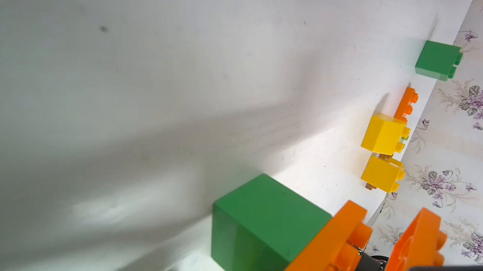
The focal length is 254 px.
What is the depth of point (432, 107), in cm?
70.7
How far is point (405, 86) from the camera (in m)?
0.324
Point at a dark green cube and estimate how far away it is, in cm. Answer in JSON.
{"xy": [264, 228], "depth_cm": 9.6}
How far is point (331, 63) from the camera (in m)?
0.131
